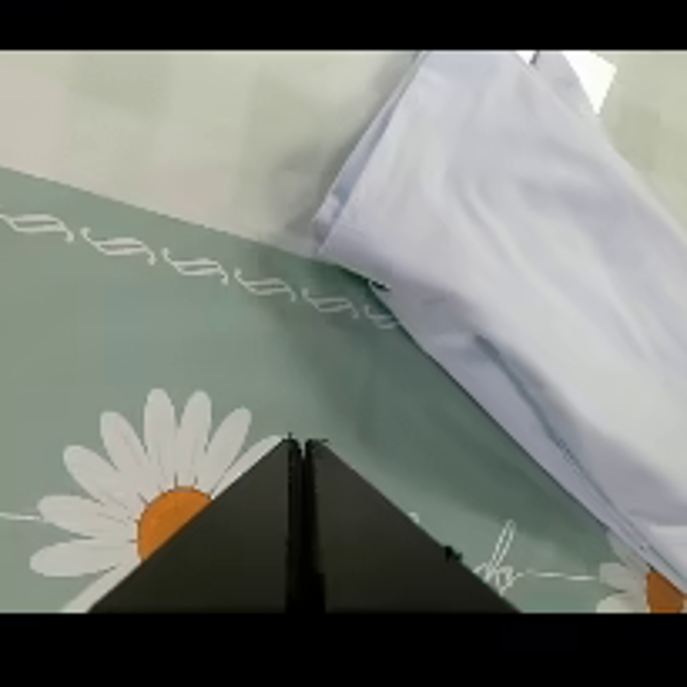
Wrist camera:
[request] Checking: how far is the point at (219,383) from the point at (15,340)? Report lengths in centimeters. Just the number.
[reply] 8.5
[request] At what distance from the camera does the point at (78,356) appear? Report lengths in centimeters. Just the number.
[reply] 31.2
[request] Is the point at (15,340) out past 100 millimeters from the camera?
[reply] Yes.
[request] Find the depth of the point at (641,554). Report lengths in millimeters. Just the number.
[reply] 463
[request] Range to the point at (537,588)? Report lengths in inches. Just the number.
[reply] 16.8
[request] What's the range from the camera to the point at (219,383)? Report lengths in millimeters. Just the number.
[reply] 342
